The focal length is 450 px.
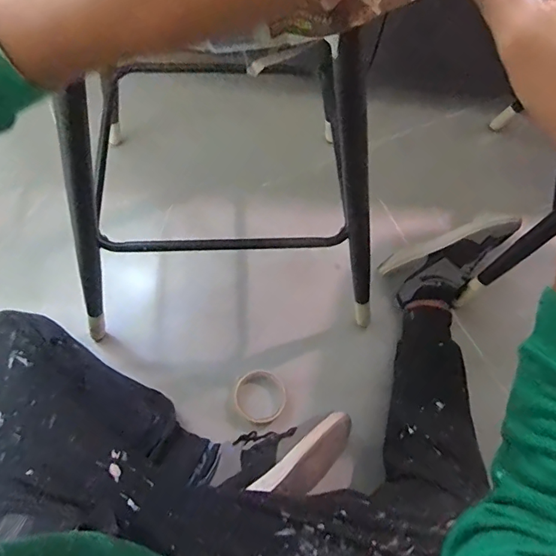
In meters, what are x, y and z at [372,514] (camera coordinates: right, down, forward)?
(0.121, 0.303, 0.575)

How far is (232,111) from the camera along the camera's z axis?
1.020 metres

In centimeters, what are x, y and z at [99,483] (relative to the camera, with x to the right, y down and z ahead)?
(-23.7, 27.2, 59.4)

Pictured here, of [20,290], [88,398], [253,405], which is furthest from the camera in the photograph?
[20,290]

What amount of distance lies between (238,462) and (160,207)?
54.0cm

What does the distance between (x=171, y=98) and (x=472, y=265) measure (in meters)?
0.745

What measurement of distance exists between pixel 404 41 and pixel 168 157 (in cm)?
55.1

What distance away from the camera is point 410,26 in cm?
88.4

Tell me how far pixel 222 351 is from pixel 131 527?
1.088ft

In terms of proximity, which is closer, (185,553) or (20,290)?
(185,553)

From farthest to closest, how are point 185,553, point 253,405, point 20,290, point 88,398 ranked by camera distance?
point 20,290, point 253,405, point 88,398, point 185,553

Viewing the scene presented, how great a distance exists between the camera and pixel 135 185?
96.4 cm

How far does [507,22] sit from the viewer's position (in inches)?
8.43

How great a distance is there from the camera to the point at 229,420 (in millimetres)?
781

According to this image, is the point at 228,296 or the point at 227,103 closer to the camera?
the point at 228,296

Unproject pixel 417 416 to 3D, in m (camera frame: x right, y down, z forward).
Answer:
(0.217, 0.216, 0.698)

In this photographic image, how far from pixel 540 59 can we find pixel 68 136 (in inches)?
17.31

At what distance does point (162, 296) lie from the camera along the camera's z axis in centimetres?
88.1

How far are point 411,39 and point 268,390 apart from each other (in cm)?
74.0

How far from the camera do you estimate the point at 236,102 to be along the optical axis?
102.0 centimetres

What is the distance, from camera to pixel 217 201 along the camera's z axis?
3.175 feet

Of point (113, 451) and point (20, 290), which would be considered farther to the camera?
point (20, 290)

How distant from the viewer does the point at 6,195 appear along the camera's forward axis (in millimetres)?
925
